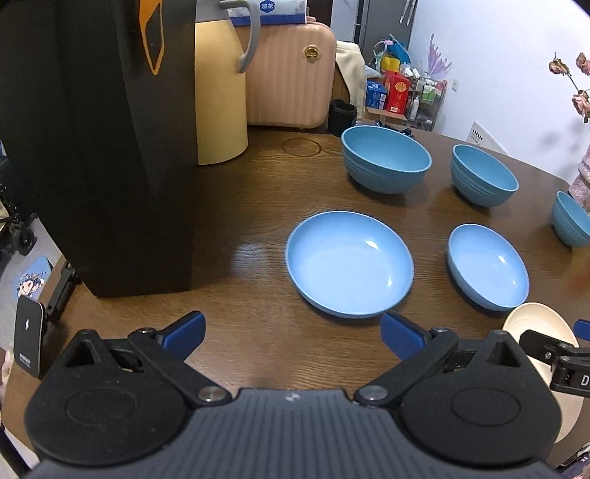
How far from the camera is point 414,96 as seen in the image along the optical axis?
5.775ft

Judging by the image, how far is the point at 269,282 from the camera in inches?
12.20

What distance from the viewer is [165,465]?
0.111ft

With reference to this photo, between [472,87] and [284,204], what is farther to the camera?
[472,87]

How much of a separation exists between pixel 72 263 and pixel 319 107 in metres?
0.51

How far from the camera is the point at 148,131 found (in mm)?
172

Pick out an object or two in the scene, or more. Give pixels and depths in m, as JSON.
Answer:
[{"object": "black bag", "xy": [99, 146], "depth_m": 0.145}]

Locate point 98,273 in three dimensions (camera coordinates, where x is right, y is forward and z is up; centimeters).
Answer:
(-20.6, 23.6, -2.8)

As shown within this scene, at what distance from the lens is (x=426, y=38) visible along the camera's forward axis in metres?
1.82

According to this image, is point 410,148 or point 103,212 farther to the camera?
point 410,148

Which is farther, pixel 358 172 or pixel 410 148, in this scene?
pixel 410 148

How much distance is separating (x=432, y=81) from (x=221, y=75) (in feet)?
6.70

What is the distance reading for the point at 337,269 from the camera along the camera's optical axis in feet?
1.05

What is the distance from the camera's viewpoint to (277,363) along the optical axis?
0.25m

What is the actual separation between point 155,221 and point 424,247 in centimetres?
33.8

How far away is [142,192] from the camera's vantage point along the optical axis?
184mm

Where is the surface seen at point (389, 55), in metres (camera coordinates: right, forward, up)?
(0.937, 2.105, 1.877)

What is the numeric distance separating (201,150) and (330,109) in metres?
0.29
